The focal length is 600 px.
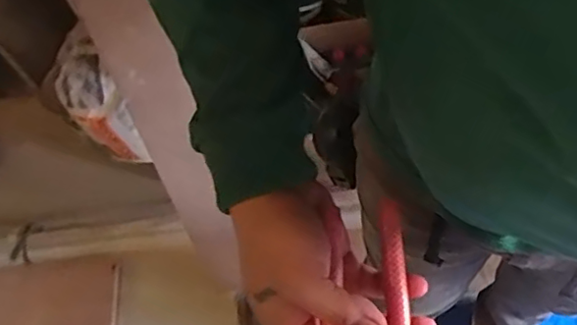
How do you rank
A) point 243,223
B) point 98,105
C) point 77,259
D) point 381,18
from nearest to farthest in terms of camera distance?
1. point 381,18
2. point 243,223
3. point 98,105
4. point 77,259

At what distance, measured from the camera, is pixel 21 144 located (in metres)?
1.776

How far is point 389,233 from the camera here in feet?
1.316

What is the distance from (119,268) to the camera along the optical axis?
4.723 ft

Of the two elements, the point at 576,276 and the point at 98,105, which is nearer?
the point at 576,276

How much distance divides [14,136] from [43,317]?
0.590m

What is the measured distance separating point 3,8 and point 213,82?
129.9cm

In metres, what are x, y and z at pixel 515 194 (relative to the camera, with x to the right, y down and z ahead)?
(0.125, 0.018, 0.315)

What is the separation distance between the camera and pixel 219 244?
1.244 metres

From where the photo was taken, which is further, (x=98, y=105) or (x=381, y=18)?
(x=98, y=105)

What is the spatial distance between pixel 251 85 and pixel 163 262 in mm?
1138

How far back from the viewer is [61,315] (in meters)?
1.377

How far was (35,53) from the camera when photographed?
167.1 cm

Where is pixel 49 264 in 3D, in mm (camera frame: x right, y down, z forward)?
(-556, 246, 1481)

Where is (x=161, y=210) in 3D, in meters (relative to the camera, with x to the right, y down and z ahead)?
(-0.303, 0.122, 1.509)

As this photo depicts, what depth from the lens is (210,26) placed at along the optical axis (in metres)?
0.386

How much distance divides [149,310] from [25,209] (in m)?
0.647

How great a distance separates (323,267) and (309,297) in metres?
0.021

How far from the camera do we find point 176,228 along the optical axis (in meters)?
1.484

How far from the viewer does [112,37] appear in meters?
0.879

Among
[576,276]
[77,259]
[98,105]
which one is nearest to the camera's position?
[576,276]

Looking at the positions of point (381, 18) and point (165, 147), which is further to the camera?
point (165, 147)

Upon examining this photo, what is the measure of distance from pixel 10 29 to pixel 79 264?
582 millimetres
